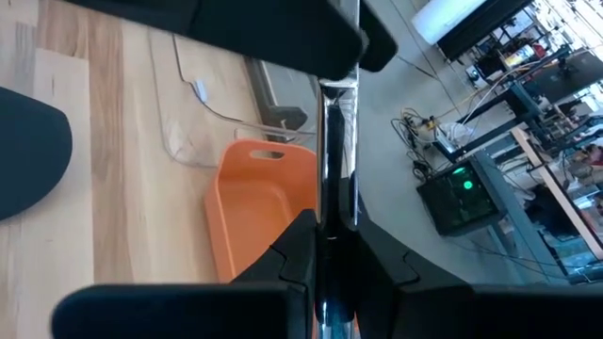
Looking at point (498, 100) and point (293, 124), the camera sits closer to point (293, 124).
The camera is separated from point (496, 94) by 317 cm.
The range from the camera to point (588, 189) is 219 cm.
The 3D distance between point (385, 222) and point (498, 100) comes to 204 cm.
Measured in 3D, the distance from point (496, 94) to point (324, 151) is 376 cm.
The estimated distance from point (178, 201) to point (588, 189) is 287 cm.
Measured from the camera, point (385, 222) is 213 cm away.
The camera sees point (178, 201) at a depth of 32 cm.
